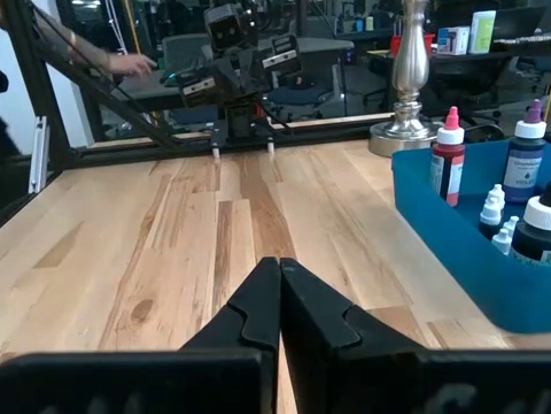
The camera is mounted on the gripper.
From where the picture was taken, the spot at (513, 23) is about 2.712 meters away.
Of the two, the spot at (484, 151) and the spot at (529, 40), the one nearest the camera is the spot at (484, 151).
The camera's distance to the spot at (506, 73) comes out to 3.518 meters.
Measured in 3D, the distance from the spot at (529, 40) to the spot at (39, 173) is 3.117 meters.
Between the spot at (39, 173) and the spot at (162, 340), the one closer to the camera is the spot at (162, 340).
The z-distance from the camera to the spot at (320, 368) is 0.066 meters.
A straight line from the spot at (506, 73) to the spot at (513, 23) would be 0.916 meters long.
